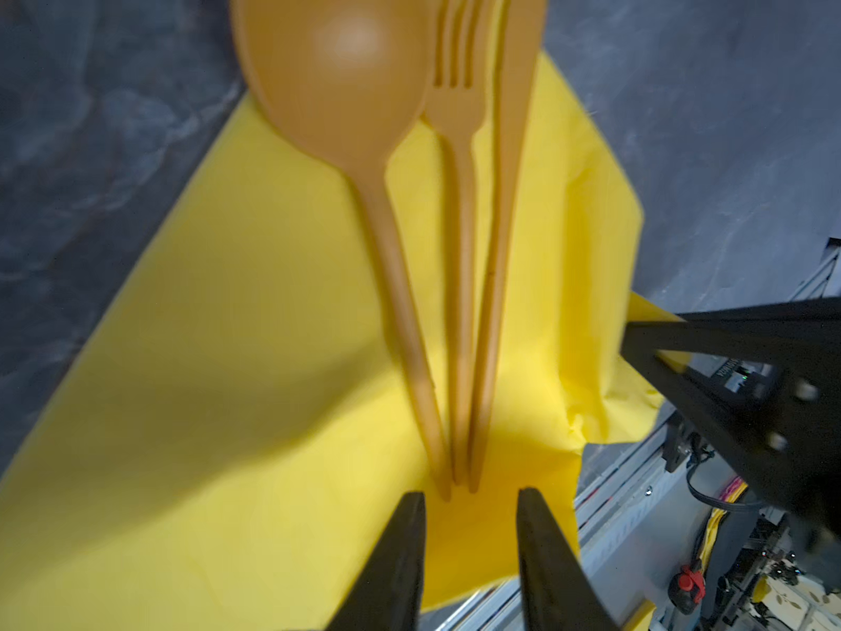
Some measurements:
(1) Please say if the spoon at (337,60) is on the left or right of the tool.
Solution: Left.
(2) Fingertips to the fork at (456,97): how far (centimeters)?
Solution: Around 11 cm.
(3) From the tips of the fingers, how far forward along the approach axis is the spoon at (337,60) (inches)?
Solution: Around 1 in.
